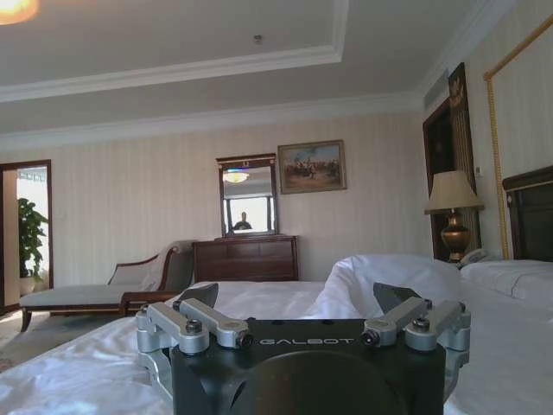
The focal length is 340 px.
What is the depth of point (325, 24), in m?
2.750
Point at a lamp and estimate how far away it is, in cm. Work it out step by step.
Location: (452, 194)
Endpoints: (436, 174), (470, 240)
Size in pixels = sqrt((470 - 436)**2 + (240 - 174)**2) = 74 px
Actual size ~ 56.9 cm
Depth = focal length * actual size / size in pixels = 340 * 56.9 / 74 = 261.4 cm
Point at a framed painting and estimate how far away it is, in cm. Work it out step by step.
Location: (312, 166)
Endpoints: (280, 169), (343, 164)
Size in pixels = sqrt((343 - 280)**2 + (169 - 164)**2) = 63 px
Actual size ~ 75.6 cm
Depth = focal length * actual size / size in pixels = 340 * 75.6 / 63 = 408.0 cm
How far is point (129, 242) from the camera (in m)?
4.280
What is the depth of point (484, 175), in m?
2.569
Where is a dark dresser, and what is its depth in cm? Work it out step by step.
Location: (252, 258)
Endpoints: (195, 260), (297, 257)
Size in pixels = sqrt((297 - 195)**2 + (260 - 257)**2) = 102 px
Actual size ~ 110.5 cm
Depth = focal length * actual size / size in pixels = 340 * 110.5 / 102 = 368.3 cm
